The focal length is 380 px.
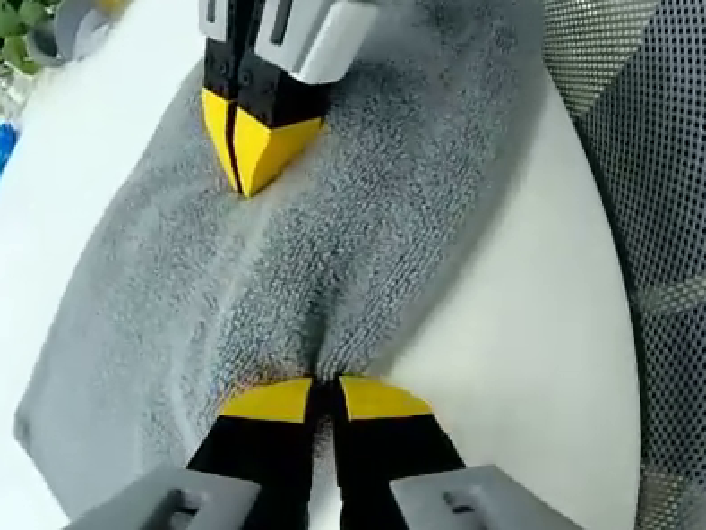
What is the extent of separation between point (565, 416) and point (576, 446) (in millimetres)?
12

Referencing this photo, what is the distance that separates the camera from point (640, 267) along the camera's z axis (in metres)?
0.104

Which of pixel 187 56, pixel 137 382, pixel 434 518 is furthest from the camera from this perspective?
pixel 187 56

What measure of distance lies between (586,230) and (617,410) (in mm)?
64

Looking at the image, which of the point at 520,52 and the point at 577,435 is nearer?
the point at 577,435

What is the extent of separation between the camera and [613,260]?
0.108 meters

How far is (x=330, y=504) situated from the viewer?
0.116 m

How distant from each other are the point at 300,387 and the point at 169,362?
68 millimetres

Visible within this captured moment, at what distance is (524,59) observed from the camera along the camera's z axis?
12.7cm

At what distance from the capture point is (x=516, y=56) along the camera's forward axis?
126 millimetres

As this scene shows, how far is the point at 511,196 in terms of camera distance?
12.7 centimetres

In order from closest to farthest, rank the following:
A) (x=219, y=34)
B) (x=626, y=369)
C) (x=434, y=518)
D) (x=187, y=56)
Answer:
(x=434, y=518), (x=626, y=369), (x=219, y=34), (x=187, y=56)

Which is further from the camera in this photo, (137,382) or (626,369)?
(137,382)

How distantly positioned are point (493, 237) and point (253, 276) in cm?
8.6

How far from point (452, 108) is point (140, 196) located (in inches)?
6.31

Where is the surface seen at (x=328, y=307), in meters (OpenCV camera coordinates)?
(-0.008, 0.014, 0.126)

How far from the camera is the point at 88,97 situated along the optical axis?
30.2 centimetres

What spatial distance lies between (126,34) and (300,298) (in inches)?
16.60

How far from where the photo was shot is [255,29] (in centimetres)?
10.7

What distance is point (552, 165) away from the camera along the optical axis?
125mm

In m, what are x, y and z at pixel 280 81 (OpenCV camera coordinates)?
(-0.024, -0.059, 0.111)

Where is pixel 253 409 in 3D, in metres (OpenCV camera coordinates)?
(-0.025, 0.038, 0.091)

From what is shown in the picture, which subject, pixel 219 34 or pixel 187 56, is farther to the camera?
pixel 187 56
